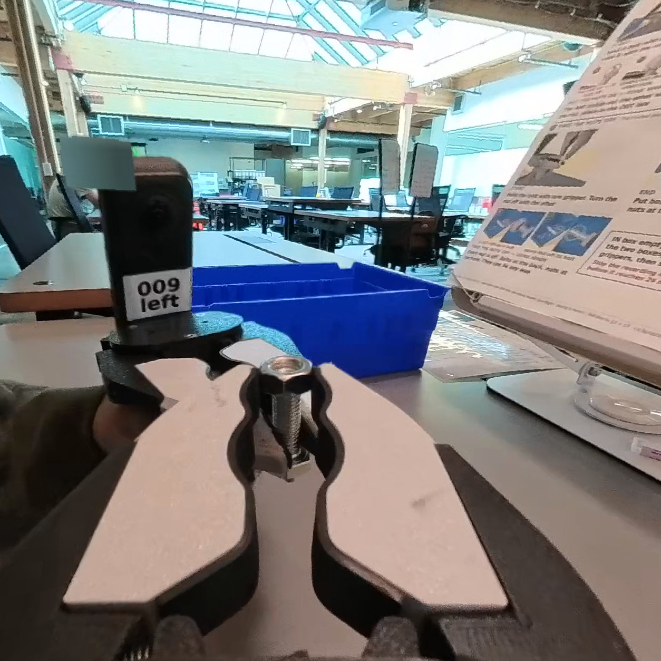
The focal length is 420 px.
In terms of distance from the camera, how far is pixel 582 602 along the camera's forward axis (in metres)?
0.062

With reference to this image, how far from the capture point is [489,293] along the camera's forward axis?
0.440 m

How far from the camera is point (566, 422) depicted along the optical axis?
1.375ft

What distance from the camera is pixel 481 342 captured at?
0.665m

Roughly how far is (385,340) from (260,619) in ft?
1.124

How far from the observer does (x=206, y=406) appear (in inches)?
4.00

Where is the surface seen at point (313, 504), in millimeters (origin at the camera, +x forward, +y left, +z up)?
(280, 12, -123)

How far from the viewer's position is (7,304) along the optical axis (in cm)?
64.1

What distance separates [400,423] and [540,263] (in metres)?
0.362

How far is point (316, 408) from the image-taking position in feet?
0.384

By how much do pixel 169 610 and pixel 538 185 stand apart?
498mm

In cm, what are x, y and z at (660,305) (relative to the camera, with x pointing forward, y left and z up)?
(31.9, -22.0, 1.1)

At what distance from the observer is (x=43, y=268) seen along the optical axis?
85.1 centimetres

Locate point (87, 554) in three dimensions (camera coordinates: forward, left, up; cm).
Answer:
(6.1, 4.0, -3.7)

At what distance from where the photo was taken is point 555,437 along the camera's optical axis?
40.0cm
